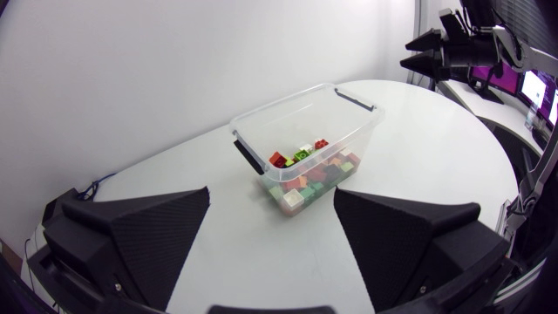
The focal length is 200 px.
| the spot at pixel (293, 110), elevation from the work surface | 14 cm. |
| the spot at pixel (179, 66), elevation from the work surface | 26 cm. |
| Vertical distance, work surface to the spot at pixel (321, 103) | 13 cm. |
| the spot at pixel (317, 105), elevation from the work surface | 13 cm. |
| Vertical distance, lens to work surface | 38 cm. |
